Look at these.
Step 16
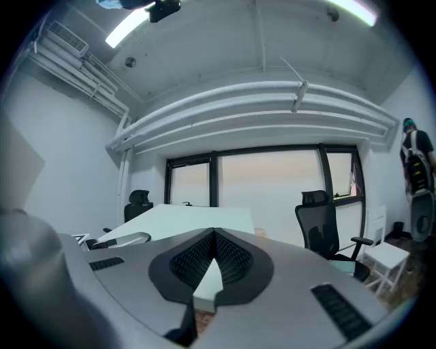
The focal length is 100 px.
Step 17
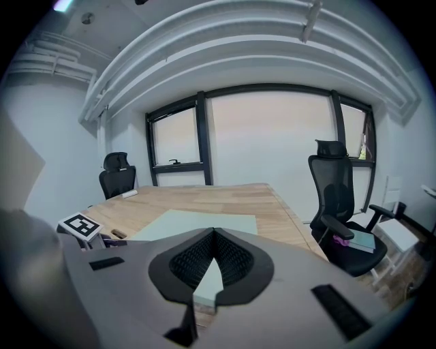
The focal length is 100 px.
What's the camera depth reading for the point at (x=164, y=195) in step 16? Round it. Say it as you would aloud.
One hundred fifty-seven centimetres
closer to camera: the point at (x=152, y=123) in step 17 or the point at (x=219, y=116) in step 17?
The point at (x=219, y=116) in step 17
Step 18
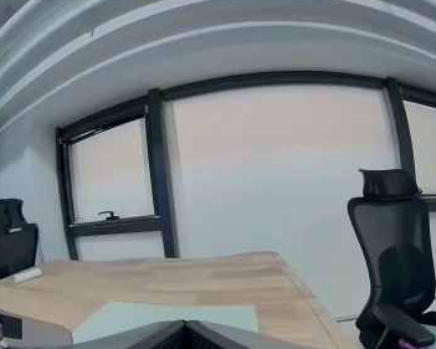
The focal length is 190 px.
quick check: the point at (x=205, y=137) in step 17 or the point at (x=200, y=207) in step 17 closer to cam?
The point at (x=200, y=207) in step 17
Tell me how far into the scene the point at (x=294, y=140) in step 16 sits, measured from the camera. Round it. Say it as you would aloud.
One hundred fourteen centimetres
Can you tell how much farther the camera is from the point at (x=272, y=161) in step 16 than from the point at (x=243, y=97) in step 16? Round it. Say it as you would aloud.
Forty-one centimetres
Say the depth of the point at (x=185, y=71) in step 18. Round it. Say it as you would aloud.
One hundred ten centimetres
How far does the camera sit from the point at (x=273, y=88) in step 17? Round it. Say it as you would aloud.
Eighty-two centimetres
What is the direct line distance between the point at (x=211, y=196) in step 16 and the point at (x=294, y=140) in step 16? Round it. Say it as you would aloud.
One hundred thirty-five centimetres
